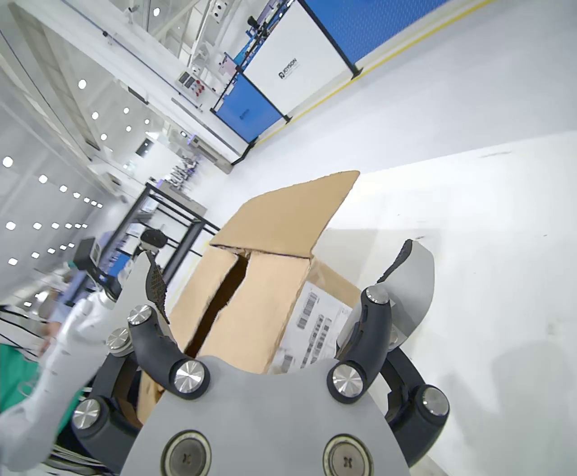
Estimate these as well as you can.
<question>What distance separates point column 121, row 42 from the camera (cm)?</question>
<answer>299.2</answer>
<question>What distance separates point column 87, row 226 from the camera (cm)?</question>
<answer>516.2</answer>
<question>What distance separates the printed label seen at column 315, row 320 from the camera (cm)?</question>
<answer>20.1</answer>
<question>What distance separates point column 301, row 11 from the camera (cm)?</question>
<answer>217.2</answer>
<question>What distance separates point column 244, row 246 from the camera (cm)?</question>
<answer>30.1</answer>
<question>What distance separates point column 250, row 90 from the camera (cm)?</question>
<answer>344.4</answer>
